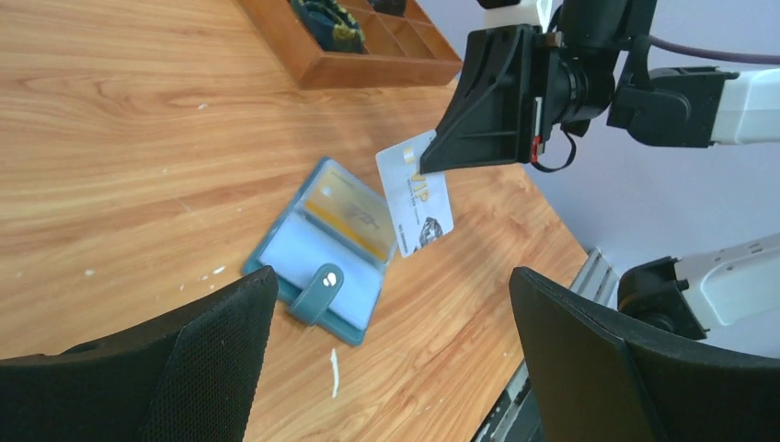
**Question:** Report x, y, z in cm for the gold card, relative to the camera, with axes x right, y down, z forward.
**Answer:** (-5.0, -2.0, 34.6)

